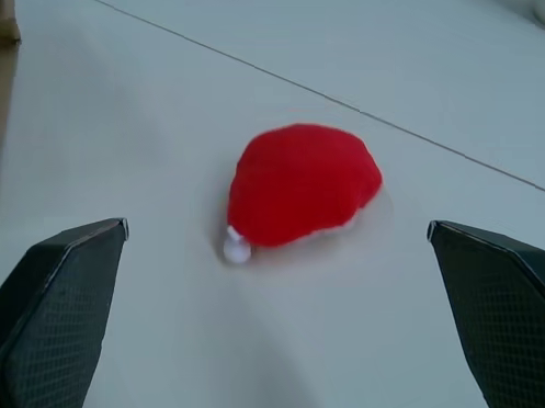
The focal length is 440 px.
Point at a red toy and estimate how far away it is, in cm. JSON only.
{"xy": [301, 183], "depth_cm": 17.4}
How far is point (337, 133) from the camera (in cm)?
19.4
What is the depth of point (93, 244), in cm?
8.1
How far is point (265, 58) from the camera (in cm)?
32.6
